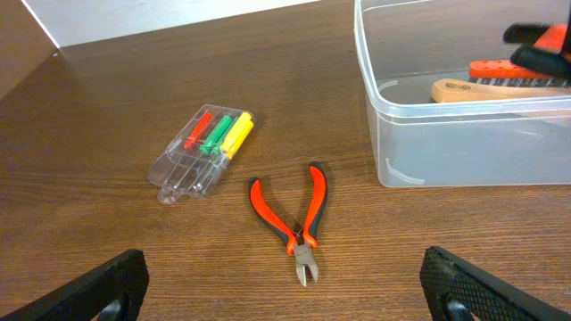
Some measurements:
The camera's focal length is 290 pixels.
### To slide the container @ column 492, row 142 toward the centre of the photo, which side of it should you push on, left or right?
right

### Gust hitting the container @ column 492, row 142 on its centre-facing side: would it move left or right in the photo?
right

